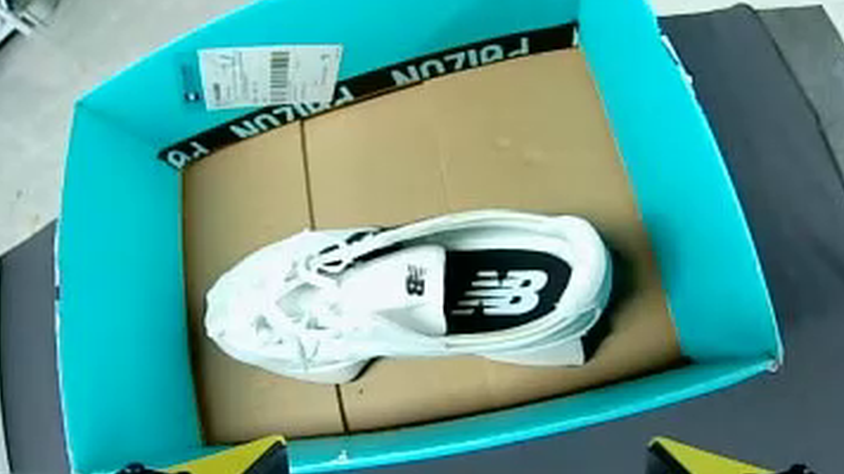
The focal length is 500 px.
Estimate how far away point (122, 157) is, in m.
0.339
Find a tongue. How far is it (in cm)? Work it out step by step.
Pixel: (399, 285)
Endpoints: (392, 254), (392, 321)
Size in the image = 321 - 254 = 67 px
Real size ≈ 4.0 cm
Distance = focal length · real size / size in the image = 500 · 4.0 / 67 = 29.9 cm
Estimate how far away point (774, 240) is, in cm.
34.0
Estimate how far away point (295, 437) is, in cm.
35.7
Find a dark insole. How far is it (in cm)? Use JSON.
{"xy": [494, 287], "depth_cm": 31.4}
